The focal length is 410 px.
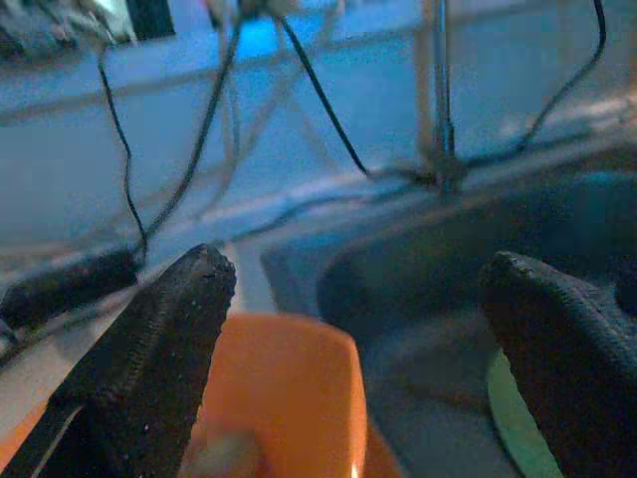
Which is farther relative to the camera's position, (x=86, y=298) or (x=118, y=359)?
(x=86, y=298)

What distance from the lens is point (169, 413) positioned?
0.224 feet

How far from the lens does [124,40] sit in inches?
16.64

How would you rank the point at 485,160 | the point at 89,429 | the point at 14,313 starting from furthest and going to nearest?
the point at 485,160
the point at 14,313
the point at 89,429

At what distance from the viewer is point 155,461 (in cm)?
6.5

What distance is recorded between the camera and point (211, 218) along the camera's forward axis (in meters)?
0.496

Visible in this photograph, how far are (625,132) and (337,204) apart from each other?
452 mm

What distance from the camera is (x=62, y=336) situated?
1.287 ft

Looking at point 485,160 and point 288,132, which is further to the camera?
point 485,160

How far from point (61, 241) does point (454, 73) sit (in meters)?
0.512

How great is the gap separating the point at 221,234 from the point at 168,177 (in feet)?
0.309

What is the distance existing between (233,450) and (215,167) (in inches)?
12.62

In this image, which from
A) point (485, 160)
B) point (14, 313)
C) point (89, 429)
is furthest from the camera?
point (485, 160)

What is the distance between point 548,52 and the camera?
1.719ft

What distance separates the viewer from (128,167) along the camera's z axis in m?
0.430

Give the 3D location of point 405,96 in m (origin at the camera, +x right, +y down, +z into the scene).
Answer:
(0.105, -0.180, 0.494)

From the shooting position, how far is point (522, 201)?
19.33 inches

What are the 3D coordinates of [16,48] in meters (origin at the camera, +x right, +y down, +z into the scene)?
(-0.256, -0.163, 0.335)

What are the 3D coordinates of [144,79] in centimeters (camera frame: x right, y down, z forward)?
(-17.7, -16.3, 39.9)

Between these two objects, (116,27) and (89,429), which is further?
(116,27)

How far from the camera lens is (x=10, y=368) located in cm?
36.1

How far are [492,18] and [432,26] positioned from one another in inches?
3.32
